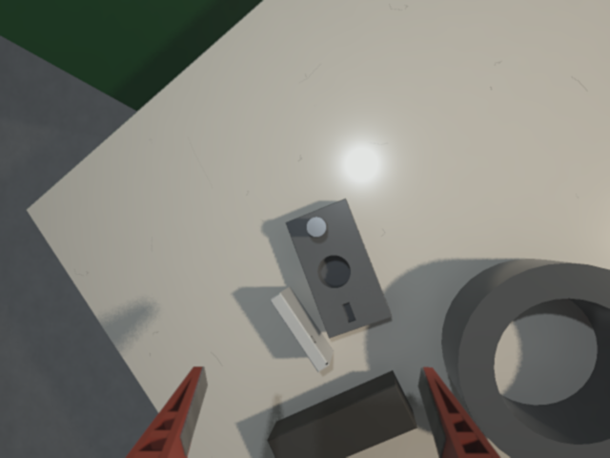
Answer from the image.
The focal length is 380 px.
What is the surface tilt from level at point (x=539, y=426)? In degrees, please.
90°
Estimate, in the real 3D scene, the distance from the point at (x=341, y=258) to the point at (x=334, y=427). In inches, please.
4.3 inches
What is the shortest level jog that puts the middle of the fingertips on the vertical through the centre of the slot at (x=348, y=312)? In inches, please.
0.3 inches
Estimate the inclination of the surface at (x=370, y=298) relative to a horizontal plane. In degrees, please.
0°
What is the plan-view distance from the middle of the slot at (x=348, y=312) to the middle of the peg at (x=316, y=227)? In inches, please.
2.3 inches
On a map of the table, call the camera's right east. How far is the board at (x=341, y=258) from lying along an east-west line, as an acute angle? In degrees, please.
69°
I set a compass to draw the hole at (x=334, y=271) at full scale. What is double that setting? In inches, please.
0.9 inches
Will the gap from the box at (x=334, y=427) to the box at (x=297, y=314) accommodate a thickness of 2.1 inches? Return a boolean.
false
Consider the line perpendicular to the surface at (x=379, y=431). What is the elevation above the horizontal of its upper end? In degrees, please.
90°
